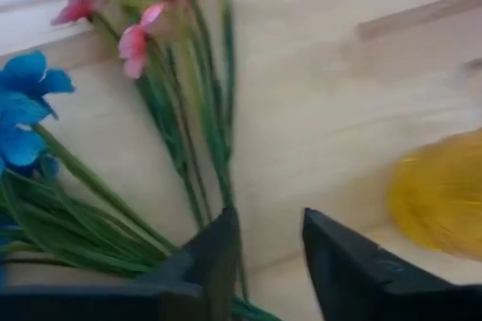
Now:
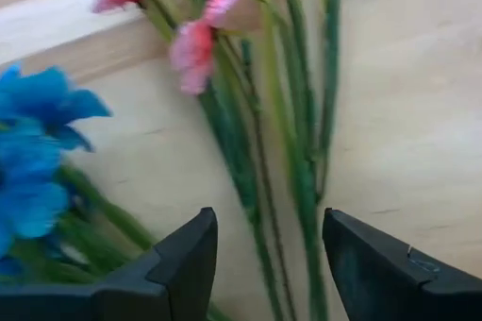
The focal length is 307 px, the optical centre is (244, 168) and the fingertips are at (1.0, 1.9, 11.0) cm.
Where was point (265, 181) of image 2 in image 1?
[190, 146]
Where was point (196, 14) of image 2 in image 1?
[133, 24]
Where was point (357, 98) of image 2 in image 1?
[249, 86]
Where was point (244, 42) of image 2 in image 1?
[168, 50]
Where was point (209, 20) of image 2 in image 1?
[142, 26]
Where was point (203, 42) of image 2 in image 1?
[139, 40]
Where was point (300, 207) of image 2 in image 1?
[216, 161]
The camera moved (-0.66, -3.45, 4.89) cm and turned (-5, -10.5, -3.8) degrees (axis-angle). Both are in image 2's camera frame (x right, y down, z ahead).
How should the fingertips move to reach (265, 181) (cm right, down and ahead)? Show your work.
Match in image 1: (190, 146)
Lens distortion: small
Corrected for the turn = (190, 146) rotated by (5, 10.5, 3.8) degrees = (249, 118)
Shift in y = 118 - 181 = -63 px
Pixels from centre = 118 - 168 = -50 px
Depth = (focal length * move down - pixels from centre * move ahead) / shift = (307 * (-3.45) - (-50) * 4.89) / (-63) = (-1059.15 - (-244.5)) / (-63) = -814.65 / (-63) = 12.9 cm
Right of the camera = (x - centre x) * depth / focal length = (265 - 244) * 12.9 / 307 = 0.9 cm
Down from the camera = (y - centre y) * depth / focal length = (181 - 168) * 12.9 / 307 = 0.5 cm
From the fingertips = (right, down, depth) - fingertips = (0.9, 0.5, 12.9) - (1.0, 1.9, 11.0) = (-0.1, -1.4, 1.9) cm
Between the fingers? no
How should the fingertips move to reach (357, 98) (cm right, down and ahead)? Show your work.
Match in image 1: (249, 86)
Lens distortion: small
Corrected for the turn = (249, 86) rotated by (5, 10.5, 3.8) degrees = (314, 57)
Shift in x = 314 - 357 = -43 px
Pixels from centre = 314 - 244 = 70 px
Depth = (focal length * move right - pixels from centre * move ahead) / shift = (307 * (-0.66) - 70 * 4.89) / (-43) = (-202.62 - 342.3) / (-43) = -544.92 / (-43) = 12.7 cm
Right of the camera = (x - centre x) * depth / focal length = (357 - 244) * 12.7 / 307 = 4.7 cm
Down from the camera = (y - centre y) * depth / focal length = (98 - 168) * 12.7 / 307 = -2.9 cm
From the fingertips = (right, down, depth) - fingertips = (4.7, -2.9, 12.7) - (1.0, 1.9, 11.0) = (3.7, -4.8, 1.7) cm
Between the fingers? no
